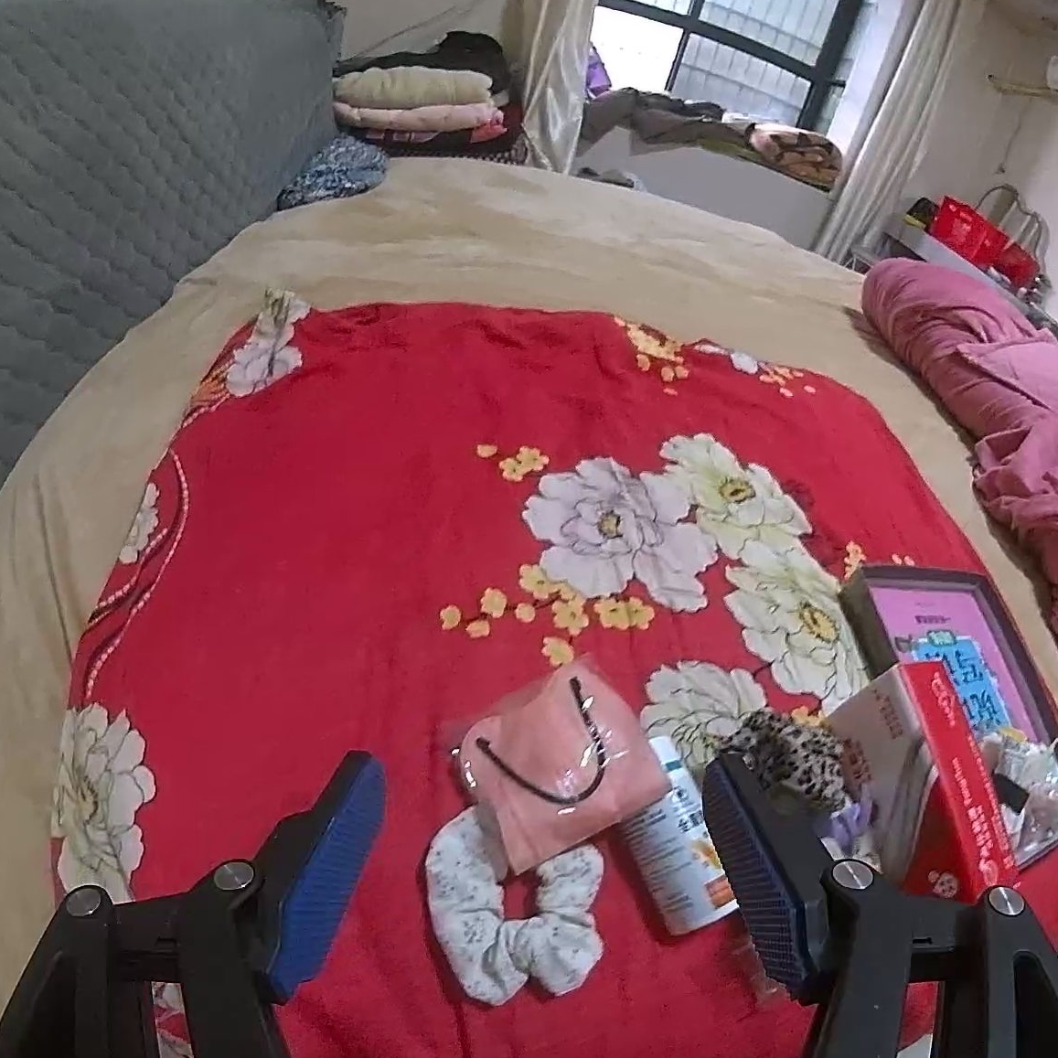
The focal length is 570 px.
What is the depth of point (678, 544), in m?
0.461
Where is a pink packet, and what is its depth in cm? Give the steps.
Pixel: (560, 773)
Edges: (476, 806), (638, 720)
Span in pixels = √((638 − 476)² + (806 − 720)²) = 183 px
True span ≈ 9.7 cm
Depth = focal length × true span / span in pixels = 570 × 9.7 / 183 = 30.2 cm
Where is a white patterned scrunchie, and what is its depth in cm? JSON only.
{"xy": [509, 902], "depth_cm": 26.9}
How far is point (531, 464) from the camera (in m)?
0.478
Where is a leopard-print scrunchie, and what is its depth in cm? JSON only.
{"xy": [789, 765], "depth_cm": 28.4}
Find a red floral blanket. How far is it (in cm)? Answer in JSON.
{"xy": [376, 535], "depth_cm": 39.7}
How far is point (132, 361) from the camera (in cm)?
47.6
